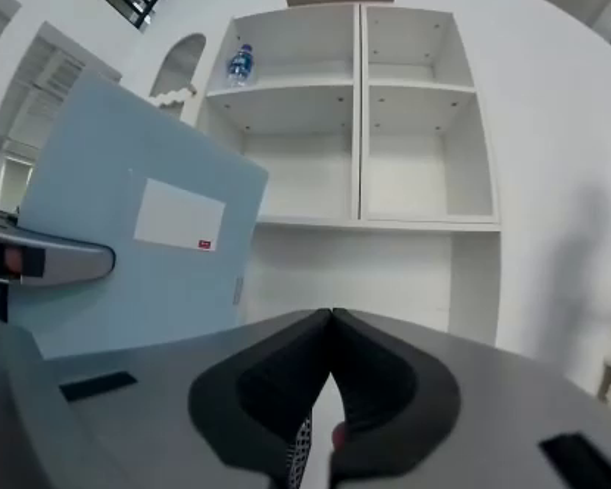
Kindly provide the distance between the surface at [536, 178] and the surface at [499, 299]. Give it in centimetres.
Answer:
50.2
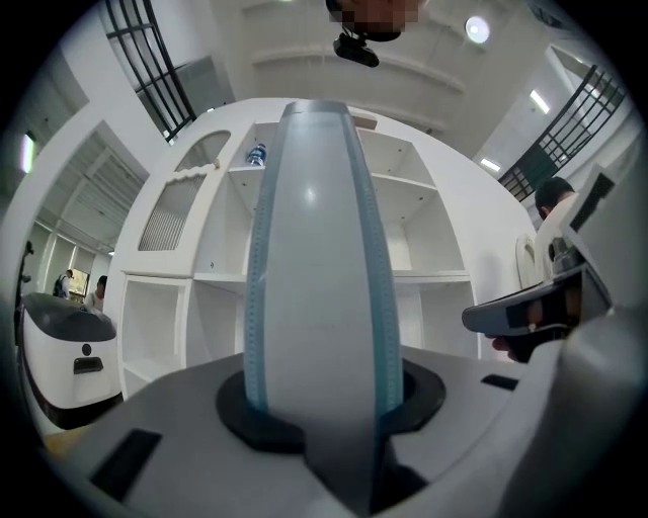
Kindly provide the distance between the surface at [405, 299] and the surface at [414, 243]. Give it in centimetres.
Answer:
22.9
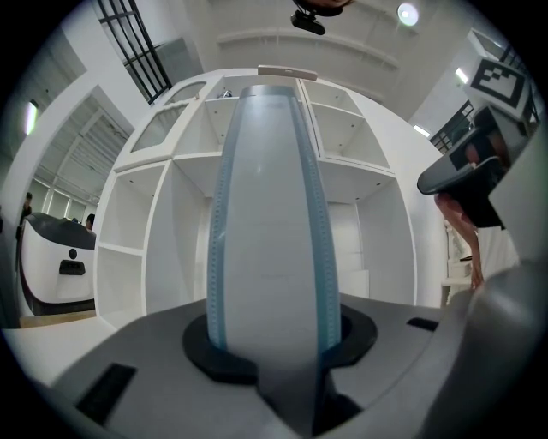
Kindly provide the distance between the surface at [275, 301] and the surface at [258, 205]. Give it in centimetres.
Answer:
6.0
